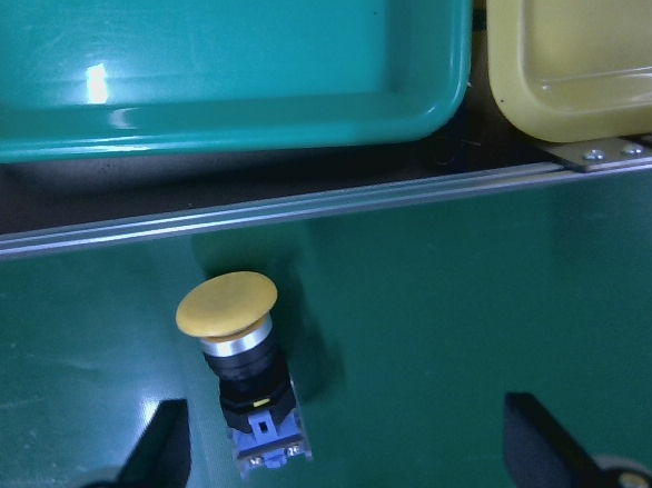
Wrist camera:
Q: Determine the lateral and vertical displacement of the end effector required to align it with the yellow cap in the gripper frame.
A) 4.1 cm to the left, 2.5 cm down
B) 4.1 cm to the right, 2.5 cm down
C) 4.1 cm to the left, 2.5 cm up
D) 4.1 cm to the right, 2.5 cm up
A: C)
Q: How far in front of the tool tip does the yellow cap sit along the gripper's pointing direction, ignoring sideways offset?
A) 7.3 cm
B) 3.6 cm
C) 14.6 cm
D) 1.8 cm
A: B)
